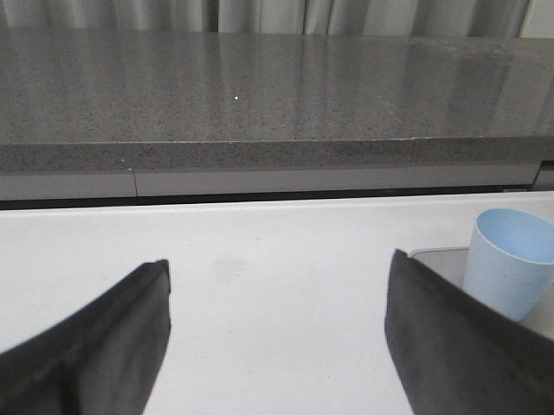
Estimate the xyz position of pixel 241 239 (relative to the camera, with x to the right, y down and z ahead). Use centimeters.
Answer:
(-4.6, 6.3, 52.6)

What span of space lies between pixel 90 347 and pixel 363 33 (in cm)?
120.4

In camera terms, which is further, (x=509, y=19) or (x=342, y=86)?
(x=509, y=19)

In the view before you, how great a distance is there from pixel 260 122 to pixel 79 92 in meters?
0.29

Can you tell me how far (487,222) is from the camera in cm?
38.0

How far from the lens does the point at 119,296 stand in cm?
8.9

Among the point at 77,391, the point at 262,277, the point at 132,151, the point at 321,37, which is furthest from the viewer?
the point at 321,37

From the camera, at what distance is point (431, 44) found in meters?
1.04

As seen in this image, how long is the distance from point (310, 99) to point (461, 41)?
62.0 centimetres

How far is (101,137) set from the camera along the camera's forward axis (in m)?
0.53

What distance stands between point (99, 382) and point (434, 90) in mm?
759

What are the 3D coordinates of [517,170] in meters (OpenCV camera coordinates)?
(0.357, -0.026, 0.638)

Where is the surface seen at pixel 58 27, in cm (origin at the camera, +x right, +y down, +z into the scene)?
(-52.2, -38.4, 101.9)

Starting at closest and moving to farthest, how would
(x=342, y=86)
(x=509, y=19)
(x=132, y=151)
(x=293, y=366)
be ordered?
(x=293, y=366), (x=132, y=151), (x=342, y=86), (x=509, y=19)

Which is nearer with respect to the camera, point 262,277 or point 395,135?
point 262,277

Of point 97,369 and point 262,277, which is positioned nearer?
point 97,369

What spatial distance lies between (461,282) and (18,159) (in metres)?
0.52

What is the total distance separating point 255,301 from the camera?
0.44 m

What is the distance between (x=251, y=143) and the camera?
0.54 metres

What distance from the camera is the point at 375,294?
45.7 centimetres

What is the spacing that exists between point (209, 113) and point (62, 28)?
2.038 ft

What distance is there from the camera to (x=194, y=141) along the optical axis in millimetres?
535

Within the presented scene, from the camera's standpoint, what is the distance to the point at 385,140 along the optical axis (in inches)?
22.20
